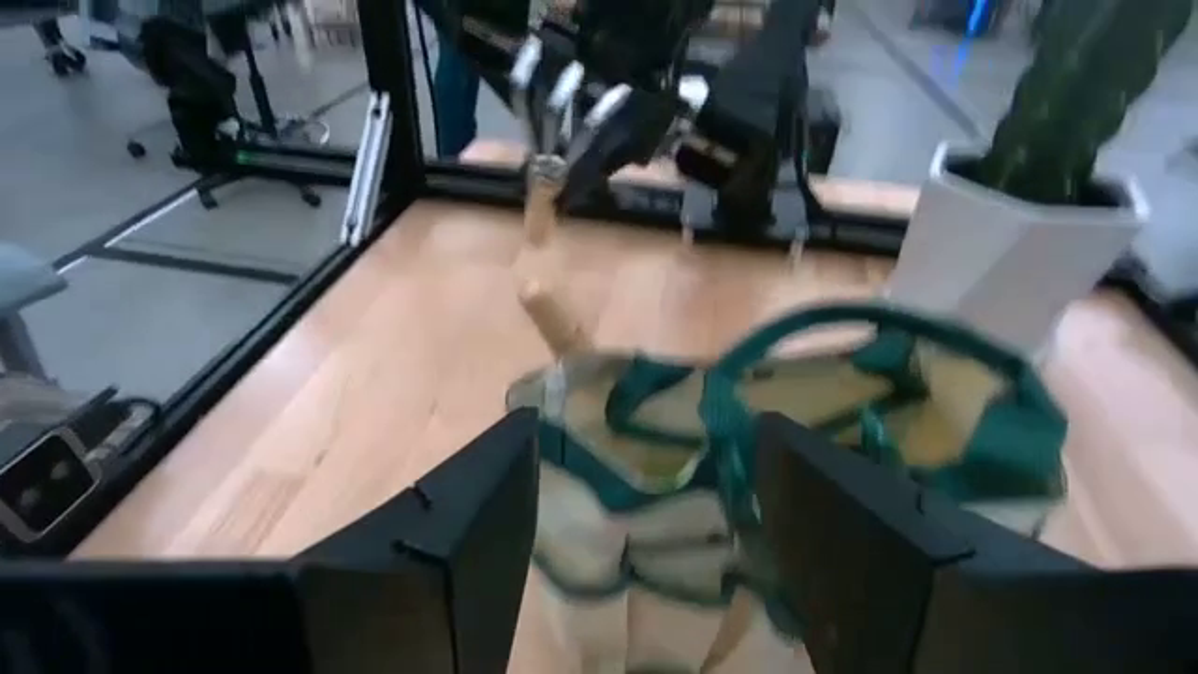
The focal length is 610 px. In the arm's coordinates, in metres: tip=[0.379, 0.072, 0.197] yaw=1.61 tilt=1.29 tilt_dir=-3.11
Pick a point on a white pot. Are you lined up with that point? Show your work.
White pot: at (1004, 255)
Spot straight below the gripper: below the image
Error right in the image: about 0.259 m
Error up in the image: about 0.272 m
Image right, in the arm's axes = (cos(yaw), sin(yaw)) = (cos(1.61), sin(1.61)) = (-0.039, 0.999)
Image up, in the arm's axes = (-sin(yaw), cos(yaw)) = (-0.999, -0.039)
Move = error right * image right + error up * image up = 0.259 * (-0.039, 0.999) + 0.272 * (-0.999, -0.039) = (-0.282, 0.248) m
Target = tip + move = (0.379, 0.072) + (-0.282, 0.248) = (0.097, 0.320) m
Length of the move = sqrt((-0.282)^2 + 0.248^2) = 0.376 m
Lined up (within 0.02 m)? 0.376 >= 0.02, so no
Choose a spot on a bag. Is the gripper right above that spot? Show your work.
Bag: at (650, 555)
Spot straight below the gripper: below the image
Error right in the image: about 0.011 m
Error up in the image: about 0.046 m
Image right, in the arm's axes = (cos(yaw), sin(yaw)) = (cos(1.61), sin(1.61)) = (-0.039, 0.999)
Image up, in the arm's axes = (-sin(yaw), cos(yaw)) = (-0.999, -0.039)
Move = error right * image right + error up * image up = 0.011 * (-0.039, 0.999) + 0.046 * (-0.999, -0.039) = (-0.046, 0.009) m
Target = tip + move = (0.379, 0.072) + (-0.046, 0.009) = (0.333, 0.081) m
Length of the move = sqrt((-0.046)^2 + 0.009^2) = 0.047 m
Lined up (within 0.02 m)? 0.047 >= 0.02, so no
